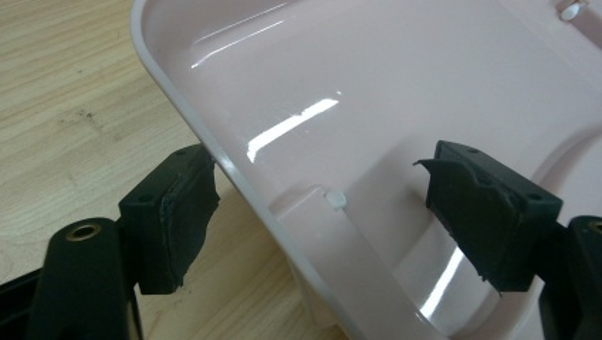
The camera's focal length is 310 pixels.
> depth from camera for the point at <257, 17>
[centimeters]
About 15.3 centimeters.
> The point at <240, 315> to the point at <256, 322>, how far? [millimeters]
About 9 millimeters.
